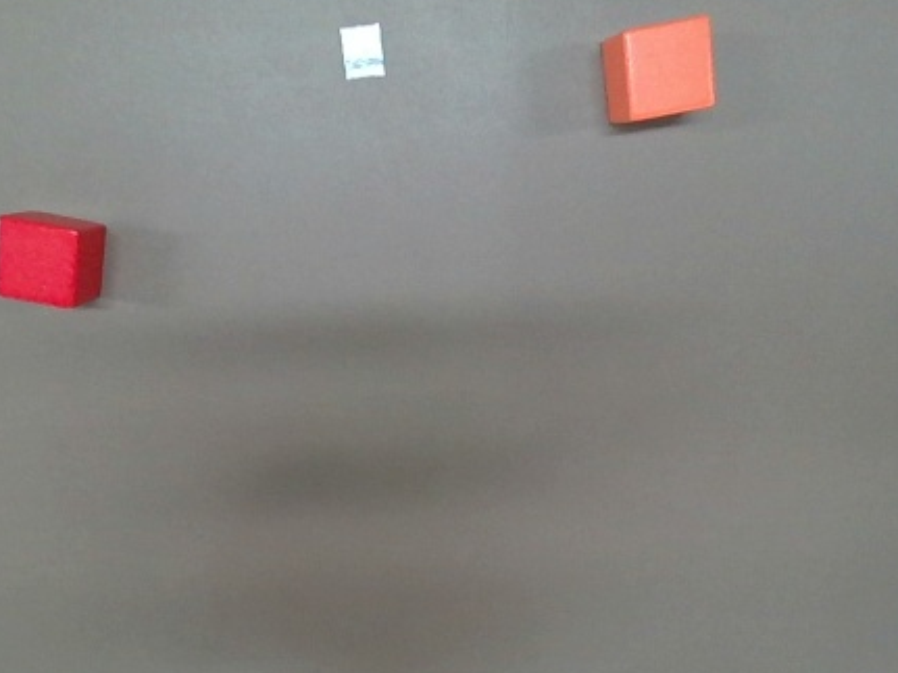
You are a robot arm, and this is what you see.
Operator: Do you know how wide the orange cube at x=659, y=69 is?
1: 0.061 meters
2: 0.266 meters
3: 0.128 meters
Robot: 1
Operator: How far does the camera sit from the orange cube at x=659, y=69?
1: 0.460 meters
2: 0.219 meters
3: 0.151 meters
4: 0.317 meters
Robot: 1
